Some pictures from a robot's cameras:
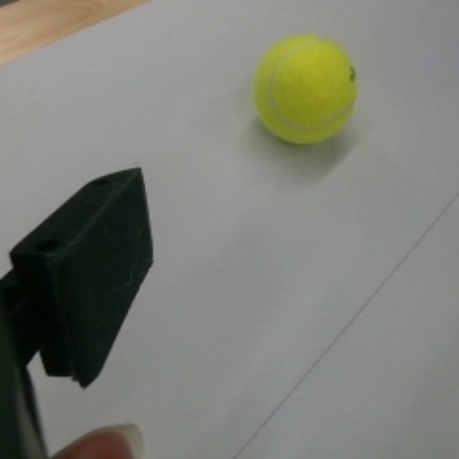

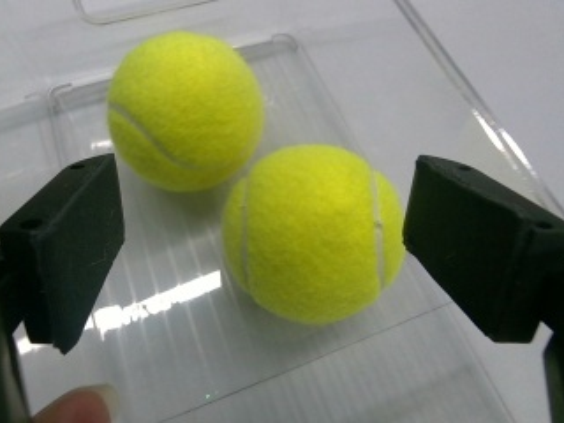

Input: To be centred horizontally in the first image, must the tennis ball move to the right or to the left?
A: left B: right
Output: A: left
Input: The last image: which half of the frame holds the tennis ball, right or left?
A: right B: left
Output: B: left
